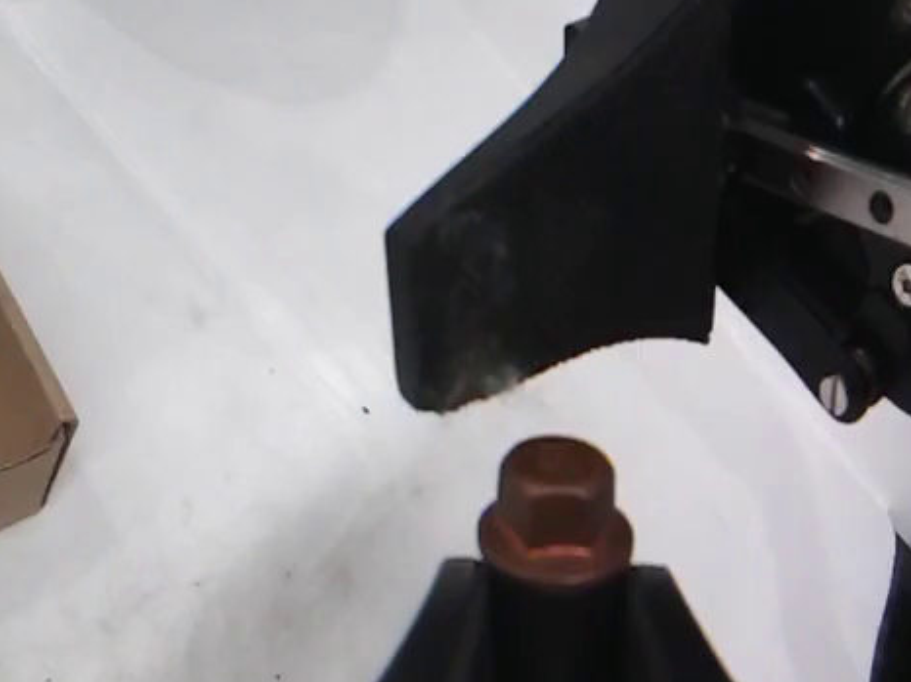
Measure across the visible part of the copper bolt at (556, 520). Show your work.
True span ≈ 1.7 cm
Opposite edges: (556, 438), (556, 585)
Span in pixels = 585 - 438 = 147 px
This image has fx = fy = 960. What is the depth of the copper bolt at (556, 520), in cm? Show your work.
Depth = focal length · true span / span in pixels = 960 · 1.7 / 147 = 11.1 cm
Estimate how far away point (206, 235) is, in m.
0.426
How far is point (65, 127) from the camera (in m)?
0.421
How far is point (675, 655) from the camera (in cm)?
9.6
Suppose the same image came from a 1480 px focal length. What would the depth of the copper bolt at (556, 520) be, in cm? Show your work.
Depth = focal length · true span / span in pixels = 1480 · 1.7 / 147 = 17.1 cm
